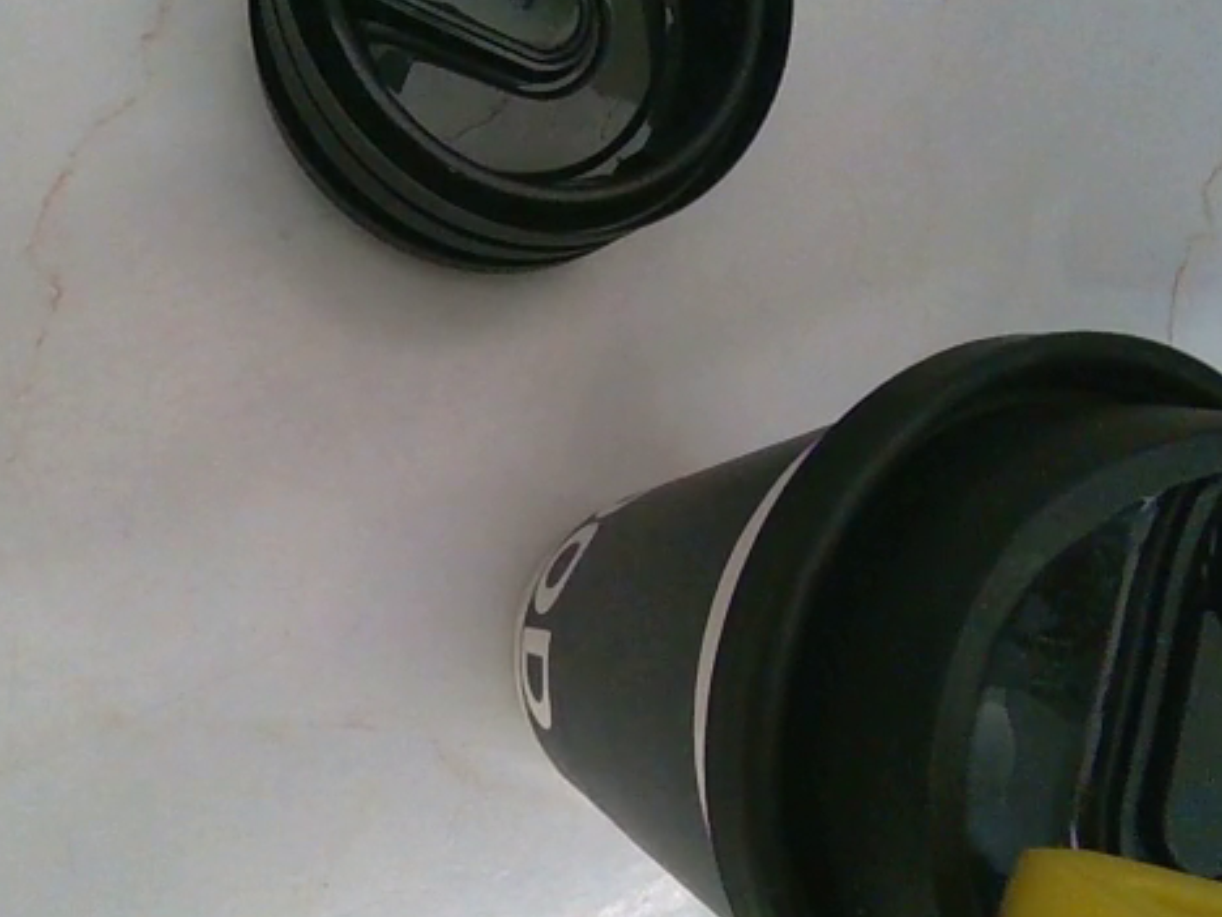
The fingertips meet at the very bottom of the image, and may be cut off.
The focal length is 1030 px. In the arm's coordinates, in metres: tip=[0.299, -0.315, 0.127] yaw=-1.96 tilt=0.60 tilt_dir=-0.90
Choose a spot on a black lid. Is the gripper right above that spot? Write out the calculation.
Black lid: at (507, 82)
Spot straight below the gripper: (303, 743)
Offset right in the image ≈ 0.031 m
Offset up in the image ≈ 0.117 m
Image right, in the arm's axes = (cos(yaw), sin(yaw)) = (cos(-1.96), sin(-1.96)) = (-0.379, -0.925)
Image up, in the arm's axes = (-sin(yaw), cos(yaw)) = (0.925, -0.379)
Move = offset right * image right + offset up * image up = 0.031 * (-0.379, -0.925) + 0.117 * (0.925, -0.379) = (0.096, -0.073) m
Goal = tip + move = (0.299, -0.315) + (0.096, -0.073) = (0.395, -0.388) m
Length of the move = sqrt(0.096^2 + (-0.073)^2) = 0.121 m
Lined up (within 0.02 m)? 0.121 >= 0.02, so no
